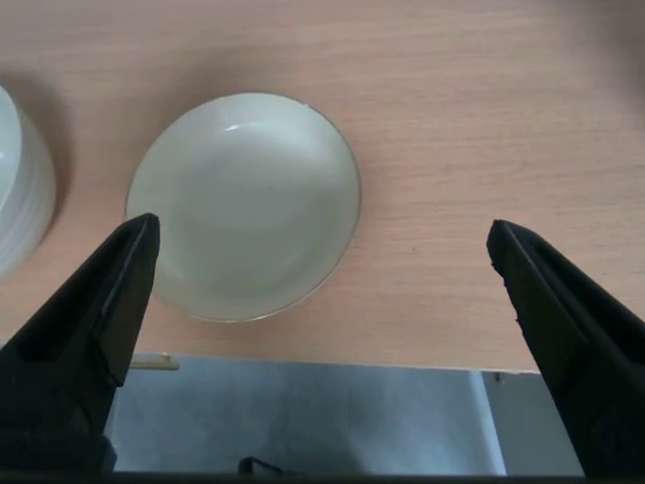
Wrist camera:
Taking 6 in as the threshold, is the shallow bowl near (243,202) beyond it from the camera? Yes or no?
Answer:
yes
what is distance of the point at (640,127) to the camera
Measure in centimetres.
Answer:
roughly 26.7 cm
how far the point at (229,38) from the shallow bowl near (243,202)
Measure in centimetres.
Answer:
roughly 13.2 cm
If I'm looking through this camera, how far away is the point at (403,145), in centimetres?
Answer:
roughly 27.7 cm
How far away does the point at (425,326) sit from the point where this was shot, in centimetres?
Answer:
roughly 24.3 cm
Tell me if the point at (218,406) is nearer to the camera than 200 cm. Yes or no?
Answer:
yes
